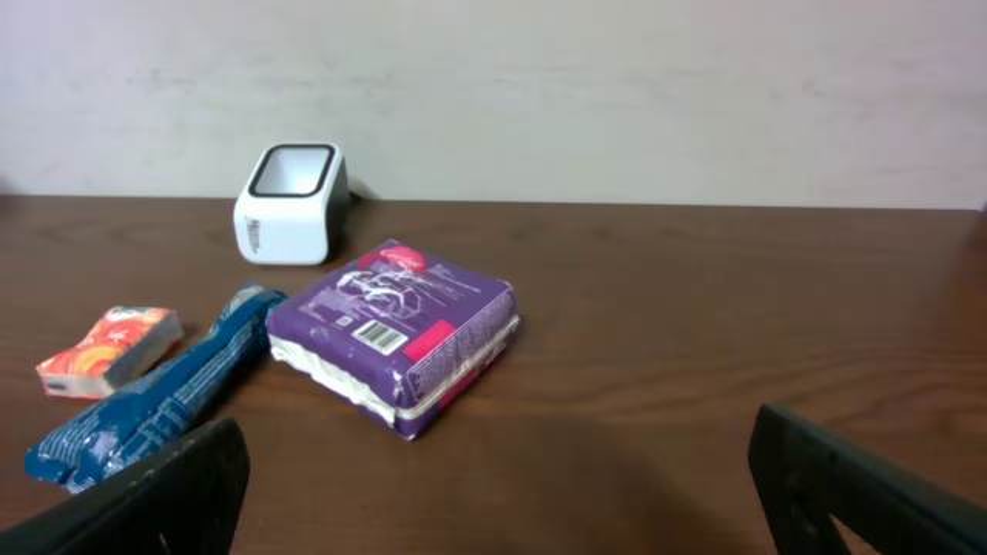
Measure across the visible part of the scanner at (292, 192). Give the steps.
Real span ≈ 12.3 cm
Edges: (292, 144), (292, 264)
Apparent span = 264 − 144 = 120 px
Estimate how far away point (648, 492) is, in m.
0.269
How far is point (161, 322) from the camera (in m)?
0.351
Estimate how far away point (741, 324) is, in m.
0.395
